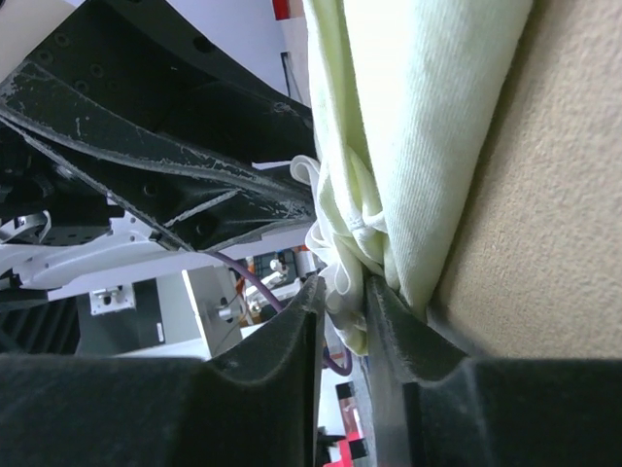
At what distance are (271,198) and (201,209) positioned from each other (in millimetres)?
42

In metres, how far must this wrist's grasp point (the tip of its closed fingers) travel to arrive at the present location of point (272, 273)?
1.697

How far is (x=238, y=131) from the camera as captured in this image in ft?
0.666

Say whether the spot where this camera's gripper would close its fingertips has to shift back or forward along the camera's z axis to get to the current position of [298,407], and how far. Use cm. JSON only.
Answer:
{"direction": "back", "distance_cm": 5.3}

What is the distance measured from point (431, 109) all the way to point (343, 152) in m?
0.040

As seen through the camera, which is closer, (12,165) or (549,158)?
(549,158)

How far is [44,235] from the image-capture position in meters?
0.299

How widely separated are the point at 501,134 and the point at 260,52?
0.656m

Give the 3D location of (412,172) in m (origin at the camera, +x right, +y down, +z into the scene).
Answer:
(0.023, -0.014, 0.095)

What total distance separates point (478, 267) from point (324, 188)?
58 mm

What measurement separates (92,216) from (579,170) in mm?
307

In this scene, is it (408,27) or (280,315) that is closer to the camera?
(408,27)

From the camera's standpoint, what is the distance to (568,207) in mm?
62

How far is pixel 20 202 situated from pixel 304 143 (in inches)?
7.35

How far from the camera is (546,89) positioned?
2.49 inches

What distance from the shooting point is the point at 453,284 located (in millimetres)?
115

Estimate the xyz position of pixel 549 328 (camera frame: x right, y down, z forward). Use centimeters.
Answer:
(4.3, 1.7, 7.2)

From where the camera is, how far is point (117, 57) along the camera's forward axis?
0.620 ft

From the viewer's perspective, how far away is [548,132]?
0.211 ft

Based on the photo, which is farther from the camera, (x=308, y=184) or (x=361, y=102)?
(x=308, y=184)

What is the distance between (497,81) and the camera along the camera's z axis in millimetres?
74

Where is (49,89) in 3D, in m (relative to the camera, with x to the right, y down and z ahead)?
(-0.097, -0.054, 0.166)

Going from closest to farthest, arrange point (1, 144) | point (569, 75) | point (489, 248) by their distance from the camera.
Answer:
1. point (569, 75)
2. point (489, 248)
3. point (1, 144)

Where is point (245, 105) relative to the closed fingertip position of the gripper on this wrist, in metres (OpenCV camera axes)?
(-0.040, -0.073, 0.039)

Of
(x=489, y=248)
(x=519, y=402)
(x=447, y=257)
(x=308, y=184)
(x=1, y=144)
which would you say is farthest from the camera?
(x=1, y=144)

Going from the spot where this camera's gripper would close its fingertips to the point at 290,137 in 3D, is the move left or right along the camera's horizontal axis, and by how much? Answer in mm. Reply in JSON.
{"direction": "left", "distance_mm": 21}

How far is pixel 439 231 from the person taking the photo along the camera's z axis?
0.104m
